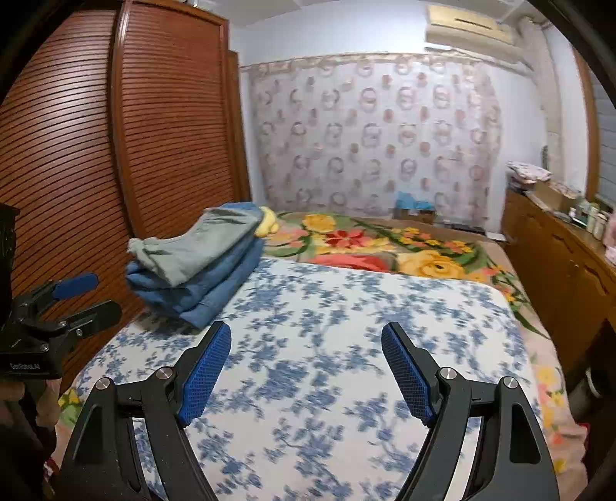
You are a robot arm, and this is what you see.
Tell me how far into the scene the spot at x=215, y=250 sits, measured from the camera.
a) 44.6 centimeters
b) 68.1 centimeters
a
Say which is nearer to the lens: the spot at x=379, y=326 or the spot at x=364, y=263.
a) the spot at x=364, y=263
b) the spot at x=379, y=326
b
What's the camera depth reading for the spot at x=465, y=250?
a) 34.7 centimeters
b) 106.4 centimeters
c) 60.7 centimeters
d) 19.8 centimeters
b
Looking at this photo, is the spot at x=353, y=436 or the spot at x=380, y=465 farther from where the picture was taken?
a) the spot at x=353, y=436
b) the spot at x=380, y=465
a
Now find how far the spot at x=215, y=250 is from the spot at x=364, y=263.
a) 241.8 centimeters
b) 131.1 centimeters
c) 71.1 centimeters
d) 446.0 centimeters
c
